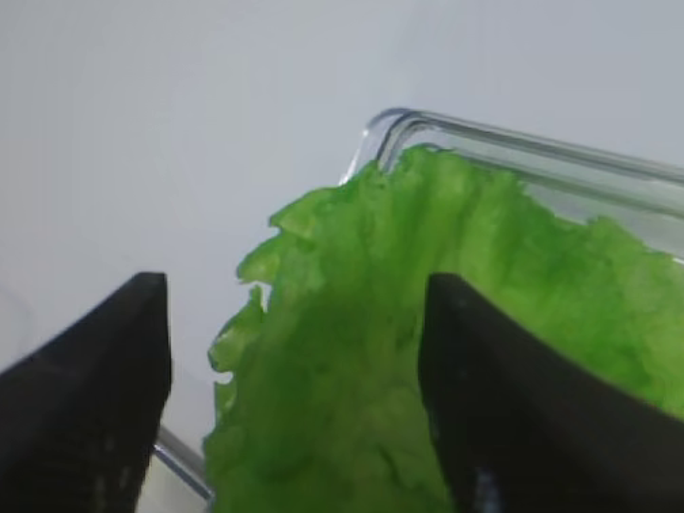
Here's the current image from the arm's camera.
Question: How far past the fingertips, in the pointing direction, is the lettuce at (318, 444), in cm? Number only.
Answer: 1.7

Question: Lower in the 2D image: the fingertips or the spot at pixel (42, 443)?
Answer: the spot at pixel (42, 443)

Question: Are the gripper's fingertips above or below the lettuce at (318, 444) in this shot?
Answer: above

